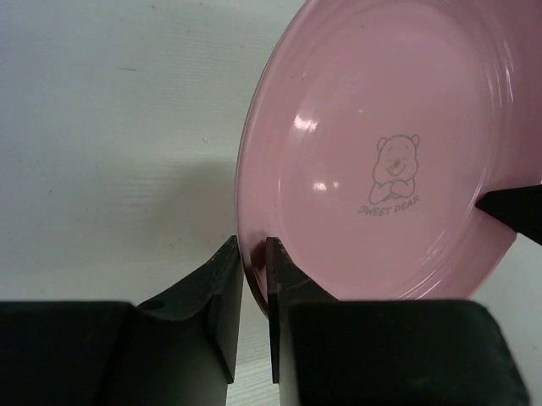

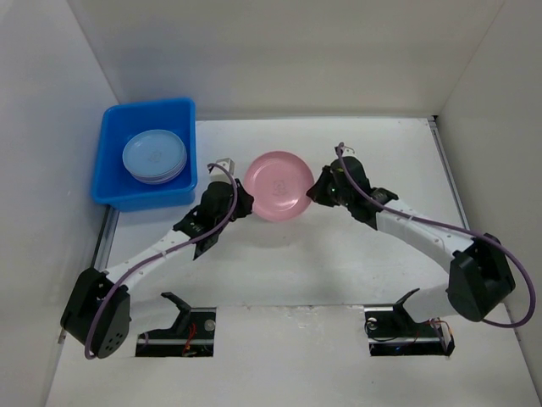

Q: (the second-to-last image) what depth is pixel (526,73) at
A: 18 cm
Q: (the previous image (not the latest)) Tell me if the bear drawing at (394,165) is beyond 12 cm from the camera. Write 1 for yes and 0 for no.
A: 1
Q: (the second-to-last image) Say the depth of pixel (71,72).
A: 25 cm
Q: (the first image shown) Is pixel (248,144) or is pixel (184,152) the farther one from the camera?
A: pixel (184,152)
